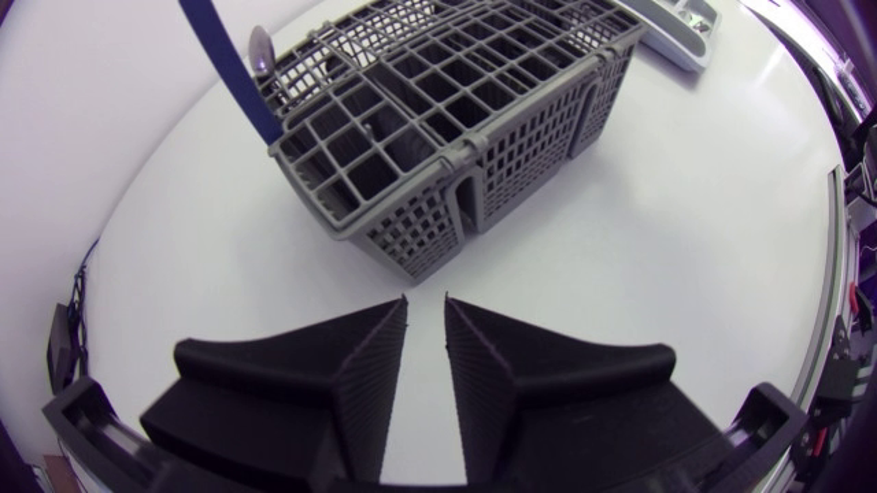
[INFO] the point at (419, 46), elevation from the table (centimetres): 12.1
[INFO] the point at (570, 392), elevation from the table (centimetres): 16.8
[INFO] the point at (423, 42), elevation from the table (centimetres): 12.0
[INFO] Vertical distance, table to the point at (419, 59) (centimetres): 12.0
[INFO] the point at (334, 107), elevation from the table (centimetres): 12.2
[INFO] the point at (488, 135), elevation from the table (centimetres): 11.8
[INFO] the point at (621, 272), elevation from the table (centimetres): 0.0
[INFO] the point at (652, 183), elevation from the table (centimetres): 0.0
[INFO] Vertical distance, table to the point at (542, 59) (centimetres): 12.0
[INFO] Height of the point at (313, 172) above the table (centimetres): 11.9
